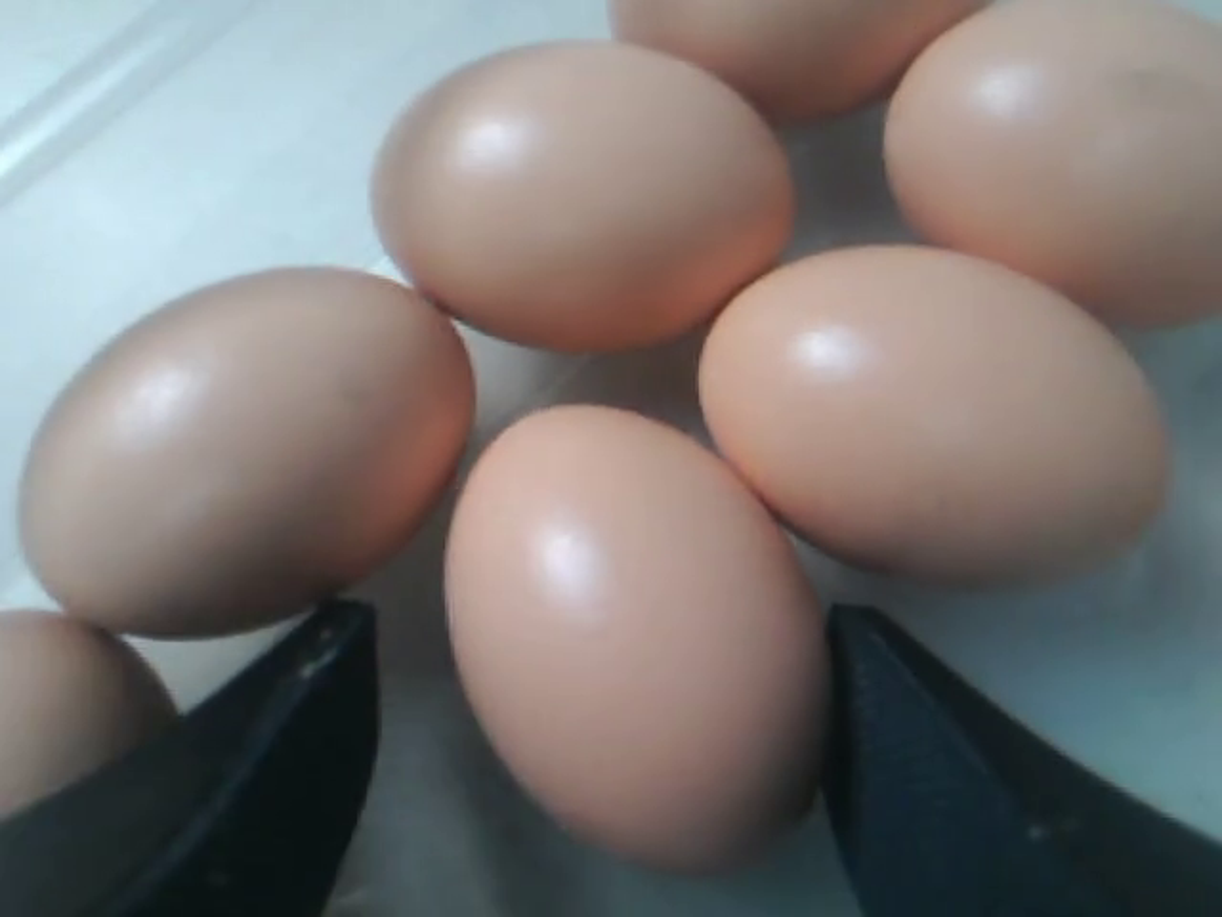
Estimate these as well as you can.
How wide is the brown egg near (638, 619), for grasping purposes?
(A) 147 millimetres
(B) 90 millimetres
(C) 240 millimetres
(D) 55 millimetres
D
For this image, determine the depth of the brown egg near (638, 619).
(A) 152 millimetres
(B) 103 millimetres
B
